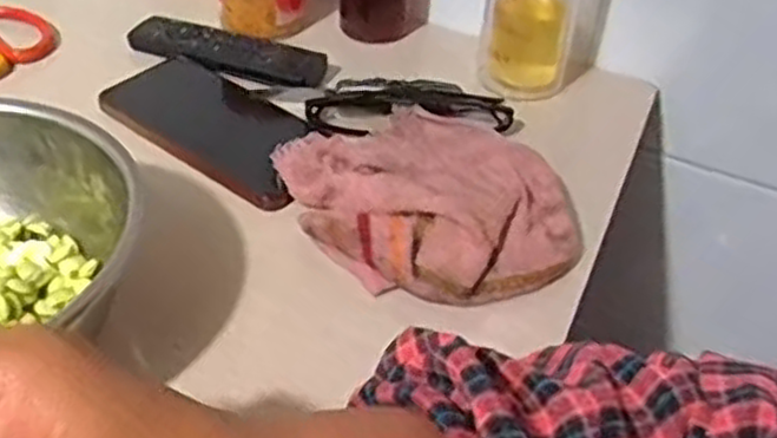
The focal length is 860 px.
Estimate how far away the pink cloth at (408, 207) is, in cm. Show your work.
Edges: (293, 199), (572, 201)
Actual span ≈ 16.2 cm
Span in pixels = √((572 − 293)² + (201 − 199)²) = 279 px
Distance = focal length × actual span ÷ span in pixels = 860 × 16.2 ÷ 279 = 49.9 cm
